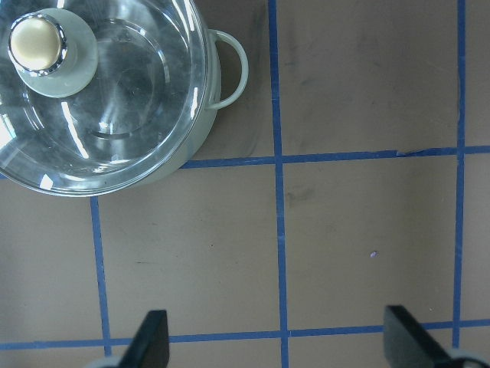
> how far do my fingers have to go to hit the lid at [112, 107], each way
Left 156 mm, up 119 mm, forward 231 mm.
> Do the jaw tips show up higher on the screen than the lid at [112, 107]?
No.
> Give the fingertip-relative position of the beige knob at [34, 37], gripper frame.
Left 164 mm, up 154 mm, forward 107 mm.
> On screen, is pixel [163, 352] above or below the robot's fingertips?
Below.
